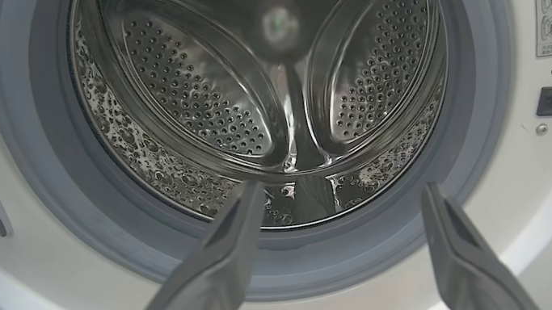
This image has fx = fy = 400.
Which one's further back, the spot at (46,125) or the spot at (368,305)? Answer in JSON.
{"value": "spot at (368,305)"}
Find the distance between the spot at (368,242) and the camera. Report lengths in cm. Answer in JSON.
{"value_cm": 32.6}
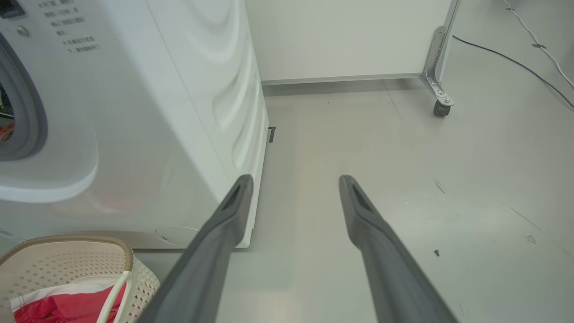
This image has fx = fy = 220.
Which one's further back, the caster near (441,107) or the basket near (67,242)? Answer in JSON.
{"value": "caster"}
Find the distance between the spot at (330,178) and the camera. Report lengths in cm. Answer in JSON.
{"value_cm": 63.8}
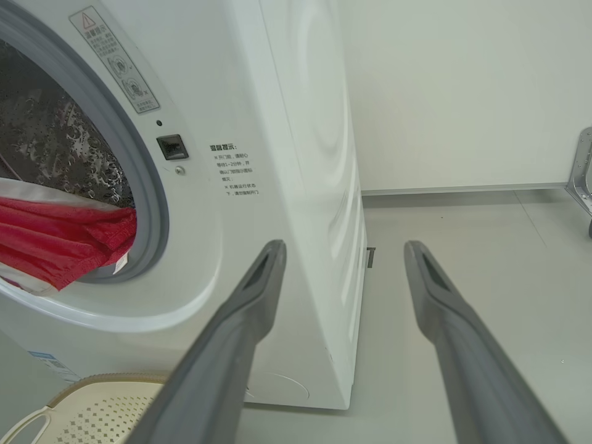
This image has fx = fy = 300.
Which one's further back, the spot at (209,241) or the spot at (193,290)? Answer in JSON.
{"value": "spot at (193,290)"}
Find the distance between the spot at (510,63) and the camera. Report lengths in cm. Answer in JSON.
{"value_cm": 69.5}
